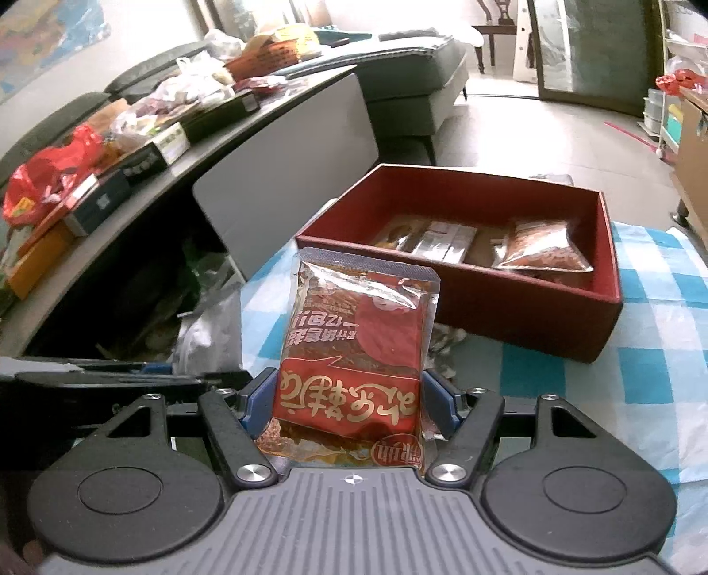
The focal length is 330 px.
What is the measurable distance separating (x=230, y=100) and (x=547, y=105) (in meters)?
1.56

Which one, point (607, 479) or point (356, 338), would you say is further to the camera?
point (356, 338)

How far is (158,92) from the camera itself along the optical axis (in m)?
0.66

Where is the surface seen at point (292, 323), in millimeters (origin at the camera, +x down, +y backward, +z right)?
(11, -147, -28)

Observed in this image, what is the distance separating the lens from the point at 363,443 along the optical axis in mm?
123

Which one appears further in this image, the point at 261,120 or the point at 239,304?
the point at 261,120

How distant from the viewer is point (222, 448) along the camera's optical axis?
63 millimetres

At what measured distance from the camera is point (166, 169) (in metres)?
0.45

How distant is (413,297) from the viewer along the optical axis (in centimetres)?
15.5

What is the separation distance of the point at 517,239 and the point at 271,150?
0.45 m

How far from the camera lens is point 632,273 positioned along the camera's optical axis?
260 mm

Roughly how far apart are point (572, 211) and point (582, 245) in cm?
3.9

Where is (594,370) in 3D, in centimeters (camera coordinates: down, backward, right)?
(5.8, -20.8, 19.3)

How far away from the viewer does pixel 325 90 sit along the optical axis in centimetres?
63.3

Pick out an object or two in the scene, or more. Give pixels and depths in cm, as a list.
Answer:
- red printed plastic pouch (359, 350): 13.9 cm

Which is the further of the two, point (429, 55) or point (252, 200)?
point (429, 55)

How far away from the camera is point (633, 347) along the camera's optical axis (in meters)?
0.21

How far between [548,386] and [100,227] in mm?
584
